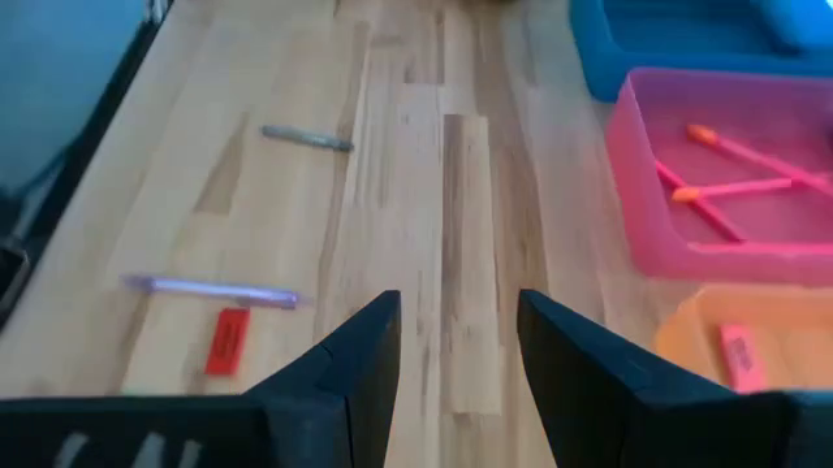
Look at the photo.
Prompt: Which side of the gripper, right or left, faces away from the red eraser at (x=232, y=323) in the camera image?
Response: right

Prompt: To get the red eraser at (x=232, y=323) out of the picture by the longest sideways route, do I slide it right or left?
Response: right

